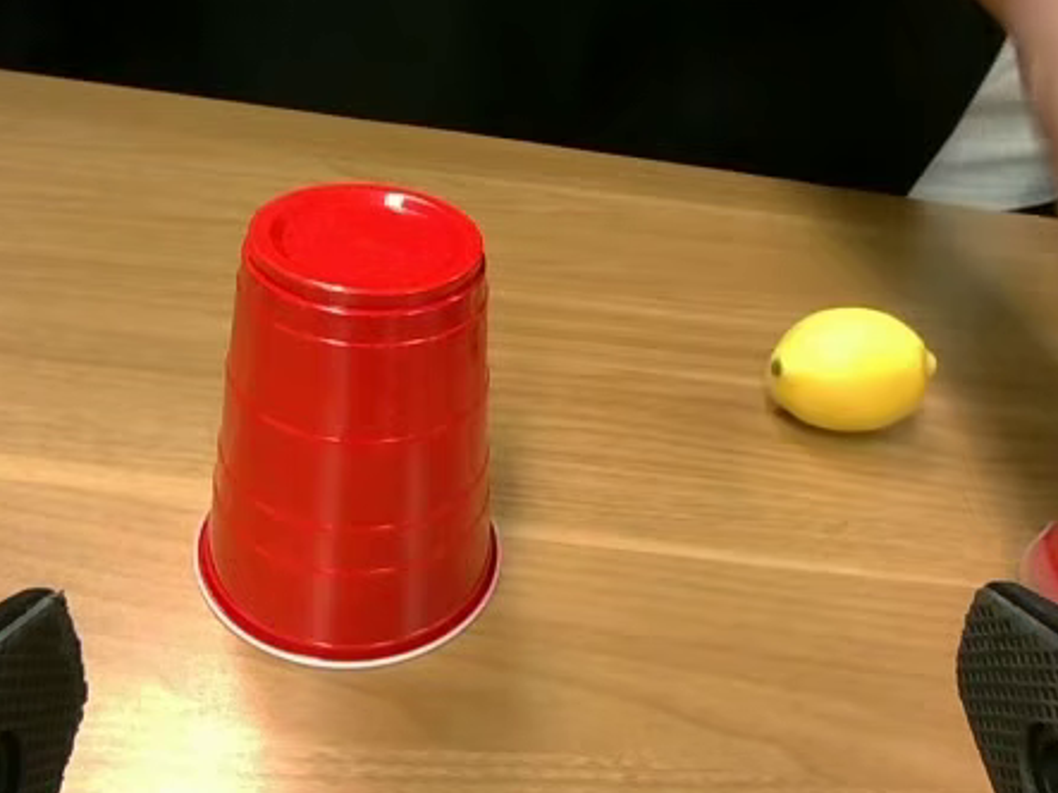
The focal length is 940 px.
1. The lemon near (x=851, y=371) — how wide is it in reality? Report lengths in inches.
2.6 inches.
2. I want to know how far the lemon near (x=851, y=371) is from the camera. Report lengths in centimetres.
36.8 centimetres.
